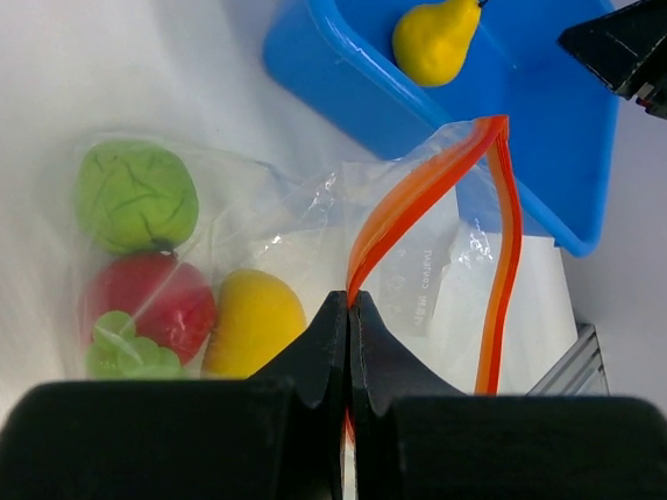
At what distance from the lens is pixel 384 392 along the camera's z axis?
0.073 m

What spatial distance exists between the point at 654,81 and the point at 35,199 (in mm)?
396

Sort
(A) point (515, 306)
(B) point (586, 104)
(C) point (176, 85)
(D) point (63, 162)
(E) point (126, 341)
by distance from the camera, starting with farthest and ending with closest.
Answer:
(A) point (515, 306)
(B) point (586, 104)
(C) point (176, 85)
(D) point (63, 162)
(E) point (126, 341)

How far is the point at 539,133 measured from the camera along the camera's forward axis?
0.543m

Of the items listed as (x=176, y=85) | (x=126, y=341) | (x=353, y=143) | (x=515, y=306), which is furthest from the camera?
(x=515, y=306)

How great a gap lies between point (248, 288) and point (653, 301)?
1.984ft

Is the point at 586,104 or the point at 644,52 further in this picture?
the point at 586,104

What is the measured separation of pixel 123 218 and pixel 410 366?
0.238 meters

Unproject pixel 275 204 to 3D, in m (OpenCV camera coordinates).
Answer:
(-0.048, -0.038, 0.375)

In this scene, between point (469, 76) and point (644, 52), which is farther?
point (469, 76)

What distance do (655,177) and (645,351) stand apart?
0.268m

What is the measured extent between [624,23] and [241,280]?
0.315m

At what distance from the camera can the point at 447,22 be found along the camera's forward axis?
40.6cm

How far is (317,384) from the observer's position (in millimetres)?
77

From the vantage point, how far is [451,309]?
19.79 inches

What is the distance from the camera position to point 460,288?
0.512 meters

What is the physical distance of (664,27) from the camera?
27.2 centimetres

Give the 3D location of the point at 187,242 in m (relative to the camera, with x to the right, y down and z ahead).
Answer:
(-0.102, -0.005, 0.321)

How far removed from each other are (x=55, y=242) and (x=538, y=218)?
0.373 m

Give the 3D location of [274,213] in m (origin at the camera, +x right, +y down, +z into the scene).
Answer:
(-0.048, -0.030, 0.374)

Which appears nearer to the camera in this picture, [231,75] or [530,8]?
[231,75]

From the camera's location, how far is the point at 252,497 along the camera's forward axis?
3.1 cm

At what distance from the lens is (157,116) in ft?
1.052
